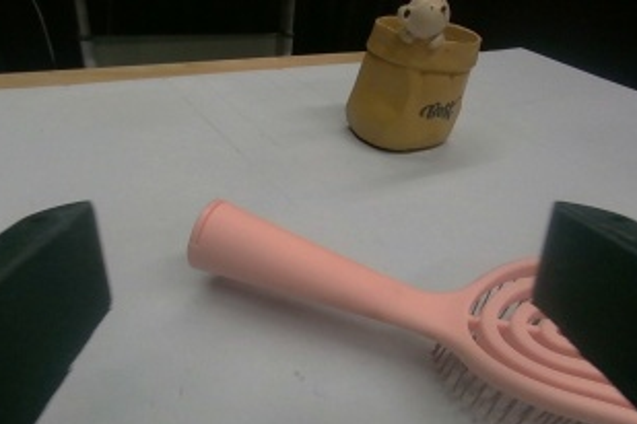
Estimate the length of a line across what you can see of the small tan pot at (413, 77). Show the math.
Real size: about 7.1 cm
Edge pixels: (390, 148), (424, 43)
Size in pixels = sqrt((424 - 390)^2 + (148 - 43)^2) = 110 px
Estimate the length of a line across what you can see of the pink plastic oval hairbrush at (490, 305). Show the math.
Real size: about 5.4 cm
Edge pixels: (452, 380), (513, 262)
Size in pixels = sqrt((513 - 452)^2 + (380 - 262)^2) = 133 px
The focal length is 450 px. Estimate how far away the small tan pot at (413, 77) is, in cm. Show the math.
Depth = focal length * real size / size in pixels = 450 * 7.1 / 110 = 29.0 cm
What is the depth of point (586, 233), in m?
0.080
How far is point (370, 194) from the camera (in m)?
0.277
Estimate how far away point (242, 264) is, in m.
0.176
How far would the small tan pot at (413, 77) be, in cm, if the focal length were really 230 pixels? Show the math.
Depth = focal length * real size / size in pixels = 230 * 7.1 / 110 = 14.8 cm
